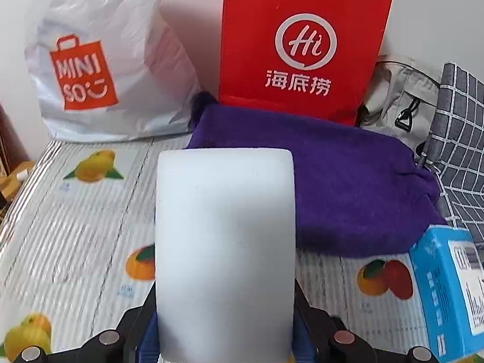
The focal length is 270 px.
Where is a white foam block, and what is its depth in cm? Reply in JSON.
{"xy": [224, 204], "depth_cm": 9.4}
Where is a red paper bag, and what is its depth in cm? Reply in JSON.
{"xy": [303, 27], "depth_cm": 28.2}
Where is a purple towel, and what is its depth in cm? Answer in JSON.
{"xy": [364, 200], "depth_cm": 33.3}
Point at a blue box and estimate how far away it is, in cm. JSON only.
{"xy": [449, 321], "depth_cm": 19.5}
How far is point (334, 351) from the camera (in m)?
0.070
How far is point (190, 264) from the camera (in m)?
0.092
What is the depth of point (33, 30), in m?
0.209
